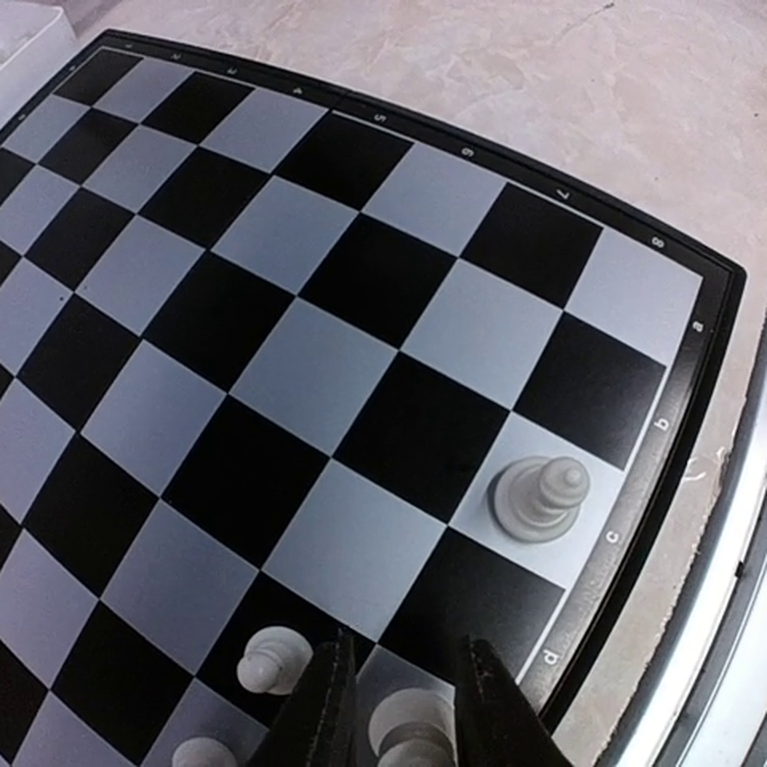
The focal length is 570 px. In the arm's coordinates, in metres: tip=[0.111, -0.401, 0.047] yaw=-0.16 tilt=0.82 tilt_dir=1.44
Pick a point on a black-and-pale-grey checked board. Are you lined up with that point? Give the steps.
Black-and-pale-grey checked board: pixel (232, 328)
Spot straight below the gripper: (407, 650)
Error right in the picture ≈ -0.044 m
Error up in the picture ≈ 0.080 m
Picture right, in the arm's axes = (cos(yaw), sin(yaw)) = (cos(-0.16), sin(-0.16)) = (0.987, -0.159)
Picture up, in the arm's axes = (-sin(yaw), cos(yaw)) = (0.159, 0.987)
Move = error right · picture right + error up · picture up = -0.044 · (0.987, -0.159) + 0.080 · (0.159, 0.987) = (-0.031, 0.086) m
Target = tip + move = (0.111, -0.401) + (-0.031, 0.086) = (0.080, -0.315) m
Length of the move = √((-0.031)² + 0.086²) = 0.091 m
Lined up (within 0.02 m)? 0.091 ≥ 0.02, so no
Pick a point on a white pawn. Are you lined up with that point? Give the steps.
White pawn: pixel (278, 654)
Spot straight below the gripper: (407, 650)
Error right in the picture ≈ -0.027 m
Error up in the picture ≈ 0.000 m
Picture right, in the arm's axes = (cos(yaw), sin(yaw)) = (cos(-0.16), sin(-0.16)) = (0.987, -0.159)
Picture up, in the arm's axes = (-sin(yaw), cos(yaw)) = (0.159, 0.987)
Move = error right · picture right + error up · picture up = -0.027 · (0.987, -0.159) + 0.000 · (0.159, 0.987) = (-0.027, 0.004) m
Target = tip + move = (0.111, -0.401) + (-0.027, 0.004) = (0.084, -0.397) m
Length of the move = √((-0.027)² + 0.004²) = 0.027 m
Lined up (within 0.02 m)? 0.027 ≥ 0.02, so no
